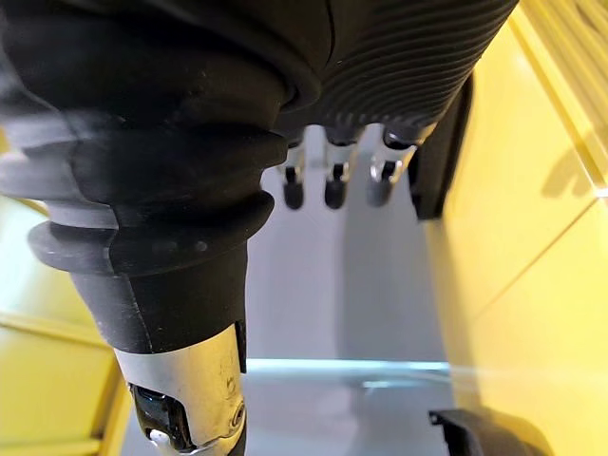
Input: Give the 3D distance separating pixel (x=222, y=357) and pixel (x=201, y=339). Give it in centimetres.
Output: It's about 1.1 centimetres.
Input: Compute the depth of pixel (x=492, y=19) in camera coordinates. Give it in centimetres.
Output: 6.9 centimetres.
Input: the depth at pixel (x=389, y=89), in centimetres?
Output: I'd estimate 8.5 centimetres.
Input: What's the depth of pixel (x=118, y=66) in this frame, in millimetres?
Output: 43 millimetres or so.
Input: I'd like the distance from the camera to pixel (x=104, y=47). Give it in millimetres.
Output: It's 42 millimetres away.
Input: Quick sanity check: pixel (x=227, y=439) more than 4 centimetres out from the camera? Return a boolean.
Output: True
